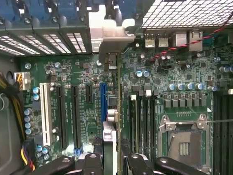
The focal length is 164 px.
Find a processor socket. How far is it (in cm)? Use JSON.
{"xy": [184, 144], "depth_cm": 23.8}
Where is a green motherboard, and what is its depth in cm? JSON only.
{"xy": [84, 76], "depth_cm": 23.1}
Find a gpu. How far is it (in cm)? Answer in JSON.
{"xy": [110, 146], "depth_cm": 13.5}
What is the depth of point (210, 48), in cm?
23.3
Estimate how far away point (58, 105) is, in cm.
23.1
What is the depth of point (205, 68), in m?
0.234
